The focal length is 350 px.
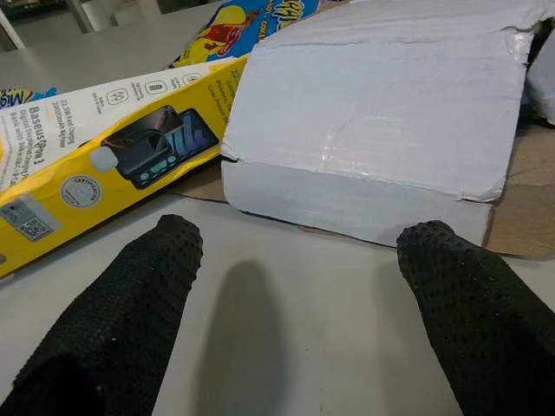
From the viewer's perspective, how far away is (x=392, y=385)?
89 millimetres

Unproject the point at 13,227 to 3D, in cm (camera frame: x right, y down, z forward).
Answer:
(-10.6, 0.9, 14.0)

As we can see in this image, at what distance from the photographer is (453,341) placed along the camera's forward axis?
0.251 ft

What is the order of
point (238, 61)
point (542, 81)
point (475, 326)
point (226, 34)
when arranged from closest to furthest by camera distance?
point (475, 326)
point (542, 81)
point (238, 61)
point (226, 34)

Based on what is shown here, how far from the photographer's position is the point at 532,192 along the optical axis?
0.110 m

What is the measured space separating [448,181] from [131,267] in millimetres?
88

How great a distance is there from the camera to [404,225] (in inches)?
4.49

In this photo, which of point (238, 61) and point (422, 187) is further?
point (238, 61)

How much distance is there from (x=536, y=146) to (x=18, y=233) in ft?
0.638

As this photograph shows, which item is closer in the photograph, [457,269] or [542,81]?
[457,269]

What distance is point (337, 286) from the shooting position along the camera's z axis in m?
0.115

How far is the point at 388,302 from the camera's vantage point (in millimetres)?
106

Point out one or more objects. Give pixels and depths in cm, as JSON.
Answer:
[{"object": "white flattened box", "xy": [372, 113], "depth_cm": 11.6}]

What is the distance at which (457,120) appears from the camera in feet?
0.337

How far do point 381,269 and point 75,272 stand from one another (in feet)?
0.421

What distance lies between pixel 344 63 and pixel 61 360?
11.7 cm

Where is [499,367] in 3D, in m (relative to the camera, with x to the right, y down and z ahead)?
(0.040, 0.030, 0.063)

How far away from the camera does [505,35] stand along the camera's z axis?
103 mm
